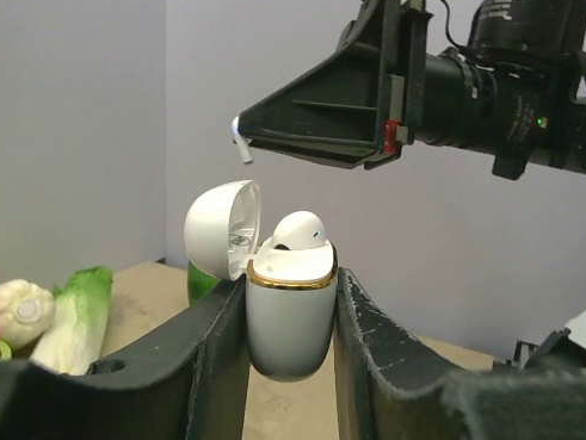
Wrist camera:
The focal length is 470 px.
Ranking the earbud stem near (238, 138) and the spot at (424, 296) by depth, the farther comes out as the spot at (424, 296).
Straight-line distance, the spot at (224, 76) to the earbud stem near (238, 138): 67 centimeters.
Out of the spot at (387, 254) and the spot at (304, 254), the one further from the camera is the spot at (387, 254).
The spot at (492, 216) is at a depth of 71 centimeters.
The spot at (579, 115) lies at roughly 30 centimeters from the camera.
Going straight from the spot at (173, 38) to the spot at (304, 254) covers 92 centimeters.
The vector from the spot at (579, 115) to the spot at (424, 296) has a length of 53 centimeters.
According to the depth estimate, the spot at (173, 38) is 93 centimeters from the camera.
